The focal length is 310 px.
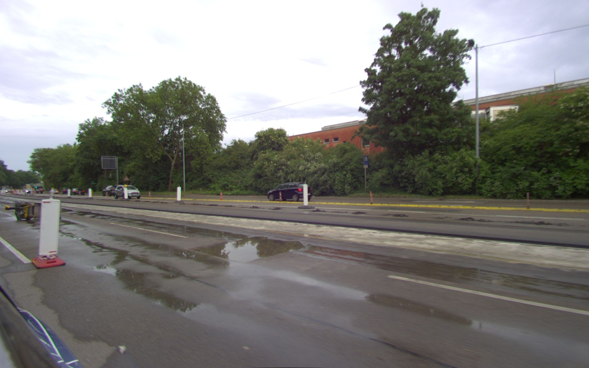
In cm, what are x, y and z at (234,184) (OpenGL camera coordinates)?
(-716, -23, -3986)

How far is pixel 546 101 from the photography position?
1981cm

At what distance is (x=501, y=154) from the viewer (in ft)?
62.5

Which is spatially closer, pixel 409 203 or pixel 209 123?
pixel 409 203

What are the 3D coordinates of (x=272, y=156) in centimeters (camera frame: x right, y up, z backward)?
(-200, 296, -3482)

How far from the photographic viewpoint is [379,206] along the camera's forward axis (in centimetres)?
1649

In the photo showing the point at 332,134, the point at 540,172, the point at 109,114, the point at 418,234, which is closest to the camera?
the point at 418,234

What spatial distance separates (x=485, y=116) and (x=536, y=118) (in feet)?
22.0

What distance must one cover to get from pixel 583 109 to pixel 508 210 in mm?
9099

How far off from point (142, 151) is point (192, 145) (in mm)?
8309

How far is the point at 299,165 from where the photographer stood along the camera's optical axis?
32009 mm

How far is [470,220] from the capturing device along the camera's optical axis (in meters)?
9.93

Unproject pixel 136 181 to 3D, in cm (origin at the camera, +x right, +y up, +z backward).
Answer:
(-2886, 27, -5770)

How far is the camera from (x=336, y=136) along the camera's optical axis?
37813 millimetres

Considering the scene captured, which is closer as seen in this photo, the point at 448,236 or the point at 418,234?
the point at 448,236

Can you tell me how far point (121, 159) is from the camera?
6546cm

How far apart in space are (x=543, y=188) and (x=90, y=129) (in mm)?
76601

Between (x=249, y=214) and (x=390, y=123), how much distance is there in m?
16.9

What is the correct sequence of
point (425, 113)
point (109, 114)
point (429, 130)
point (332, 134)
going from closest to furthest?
1. point (429, 130)
2. point (425, 113)
3. point (332, 134)
4. point (109, 114)

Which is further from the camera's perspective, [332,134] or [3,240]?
[332,134]

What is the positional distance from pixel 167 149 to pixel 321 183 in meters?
35.6

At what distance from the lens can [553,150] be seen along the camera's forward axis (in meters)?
17.4

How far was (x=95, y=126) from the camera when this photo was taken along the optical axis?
66.3 metres
